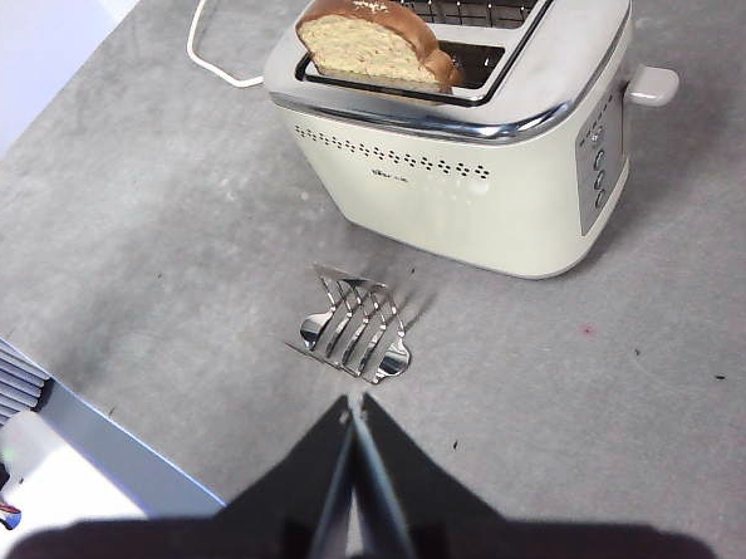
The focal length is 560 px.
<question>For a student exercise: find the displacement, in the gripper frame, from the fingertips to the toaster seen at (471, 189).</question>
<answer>7.8 cm right, 0.4 cm up, 27.7 cm forward</answer>
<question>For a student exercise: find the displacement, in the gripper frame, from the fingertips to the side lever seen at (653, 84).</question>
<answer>18.6 cm right, 6.9 cm up, 27.7 cm forward</answer>
